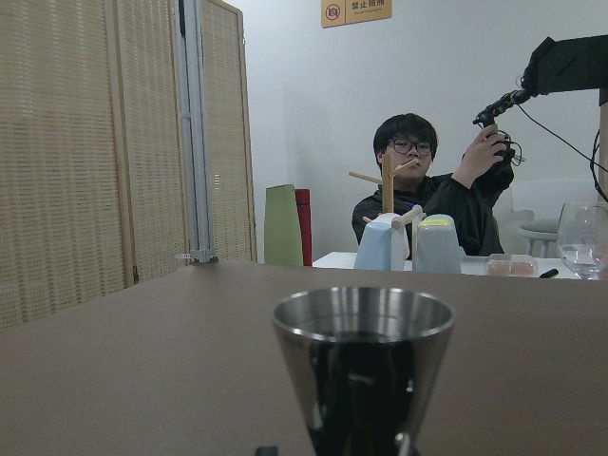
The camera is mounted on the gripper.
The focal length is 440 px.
Question: Let me know the depth of the point at (4,319).
Options: 49.9 cm | 94.5 cm
Answer: 94.5 cm

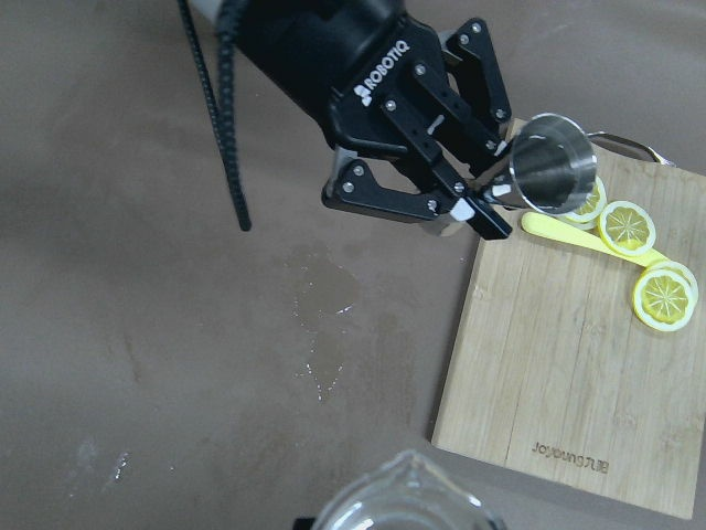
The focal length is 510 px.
Question: Let me know the depth of the point at (627,22).
Options: 17.5 cm | 25.9 cm | 38.4 cm | 57.0 cm
Answer: 57.0 cm

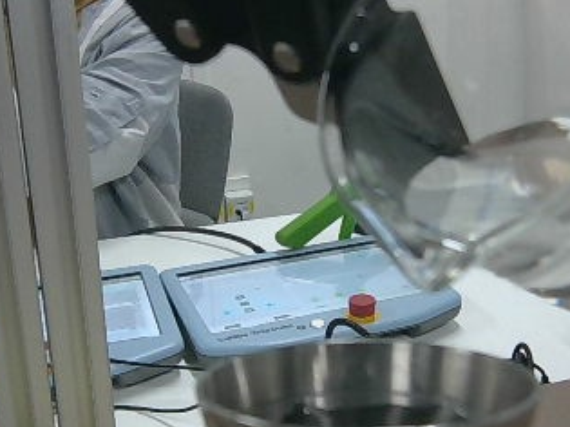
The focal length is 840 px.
Question: Let me know the depth of the point at (547,131).
Options: 14.2 cm | 6.8 cm | 9.8 cm | 20.5 cm
Answer: 14.2 cm

